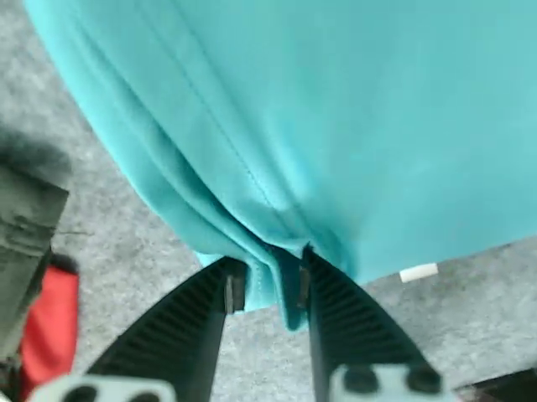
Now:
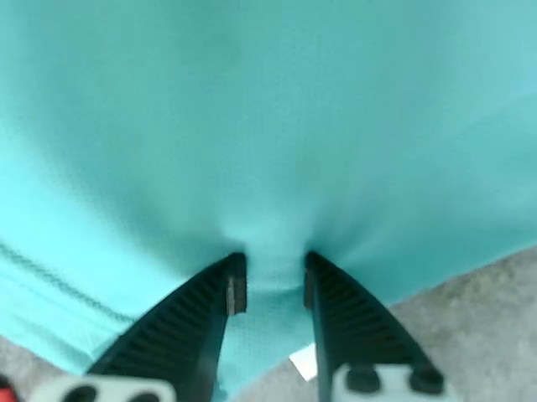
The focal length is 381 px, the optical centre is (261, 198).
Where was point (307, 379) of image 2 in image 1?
hidden
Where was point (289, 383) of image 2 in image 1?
hidden
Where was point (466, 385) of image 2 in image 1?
[461, 322]
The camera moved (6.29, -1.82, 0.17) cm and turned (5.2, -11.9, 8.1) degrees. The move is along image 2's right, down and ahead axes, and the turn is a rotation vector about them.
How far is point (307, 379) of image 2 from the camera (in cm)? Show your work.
Same point in image 1: hidden, so can't triangulate
Depth by eye ≈ 15.4 cm
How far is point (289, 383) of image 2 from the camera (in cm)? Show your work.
Same point in image 1: hidden, so can't triangulate
Depth by eye ≈ 15.5 cm
